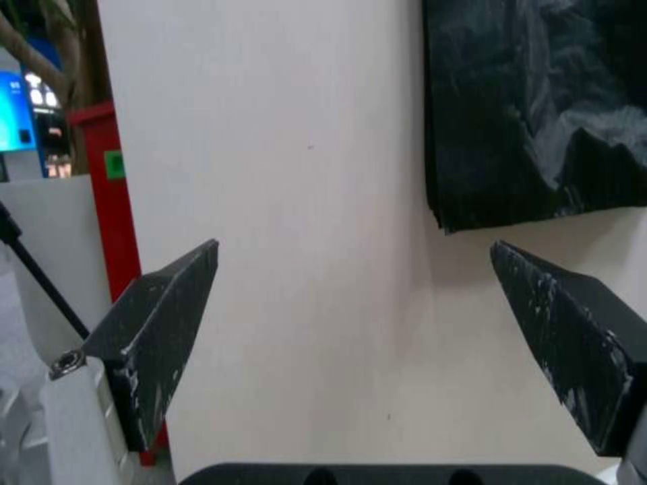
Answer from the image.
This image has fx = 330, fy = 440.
what depth is the spot at (355, 249) at
(Unit: cm)
Answer: 47.3 centimetres
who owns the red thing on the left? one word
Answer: Unknown
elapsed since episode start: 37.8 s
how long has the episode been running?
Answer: It's been running for 37.8 s.
What is the Euclidean distance between the spot at pixel (338, 339) and the spot at (355, 249)? (Unit: cm)
Answer: 10.9 centimetres
How far away from the viewer does the spot at pixel (113, 223) sit? (Unit: cm)
Answer: 63.9 centimetres
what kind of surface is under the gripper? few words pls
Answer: plain off-white flat surface
The spot at pixel (511, 95) is how far from the camera? (Unit: cm)
Answer: 36.5 centimetres
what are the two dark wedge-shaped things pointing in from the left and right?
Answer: Those are the gripper's fingers.
